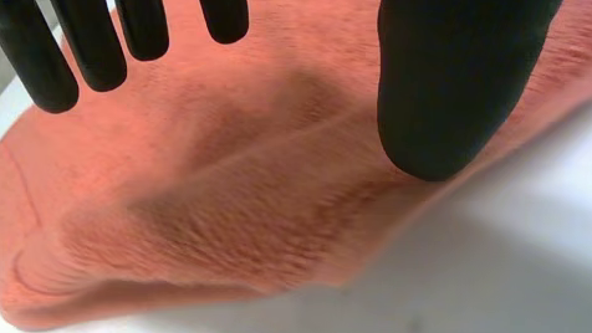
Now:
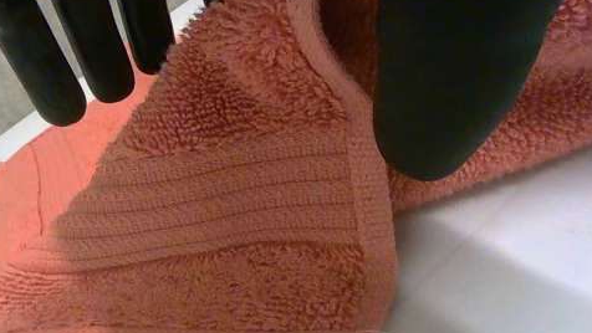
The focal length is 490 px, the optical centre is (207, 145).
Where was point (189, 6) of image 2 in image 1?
out of view
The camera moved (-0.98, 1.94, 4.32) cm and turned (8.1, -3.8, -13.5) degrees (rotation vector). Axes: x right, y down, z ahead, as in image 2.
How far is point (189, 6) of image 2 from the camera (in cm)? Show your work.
Match in image 1: out of view, so can't triangulate
Estimated depth ≈ 59.7 cm
